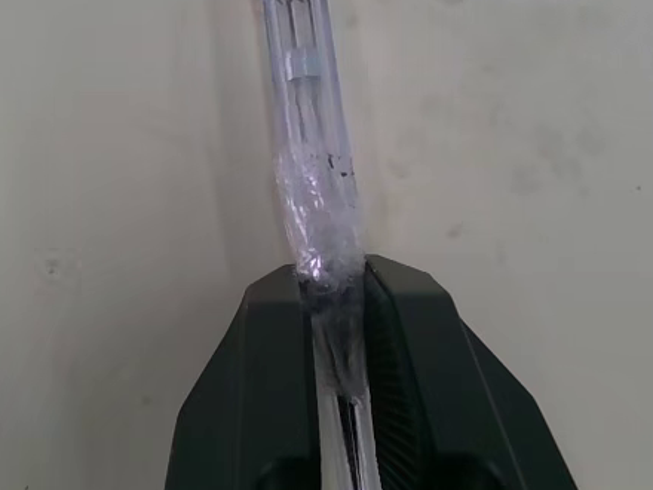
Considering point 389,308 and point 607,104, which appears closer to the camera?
point 389,308

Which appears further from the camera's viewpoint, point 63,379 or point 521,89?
point 521,89

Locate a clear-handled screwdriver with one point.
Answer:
[306, 89]

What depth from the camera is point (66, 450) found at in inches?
3.64

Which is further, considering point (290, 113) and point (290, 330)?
point (290, 113)

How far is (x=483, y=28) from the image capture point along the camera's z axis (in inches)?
4.86

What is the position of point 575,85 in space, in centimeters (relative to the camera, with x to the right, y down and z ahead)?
(5.1, -3.3, 12.4)

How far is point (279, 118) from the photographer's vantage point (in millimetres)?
100

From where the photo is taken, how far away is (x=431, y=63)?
0.393 ft

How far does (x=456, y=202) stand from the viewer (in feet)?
0.38

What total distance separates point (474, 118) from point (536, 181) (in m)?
0.02

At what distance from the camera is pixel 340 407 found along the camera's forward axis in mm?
94

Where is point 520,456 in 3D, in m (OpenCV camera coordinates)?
(0.020, 0.022, 0.064)

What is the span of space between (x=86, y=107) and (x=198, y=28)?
0.03m

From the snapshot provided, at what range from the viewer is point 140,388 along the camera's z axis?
9.7 centimetres

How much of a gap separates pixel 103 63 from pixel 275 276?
56 millimetres

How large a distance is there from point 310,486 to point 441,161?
0.07 m

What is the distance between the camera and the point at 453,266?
112 millimetres
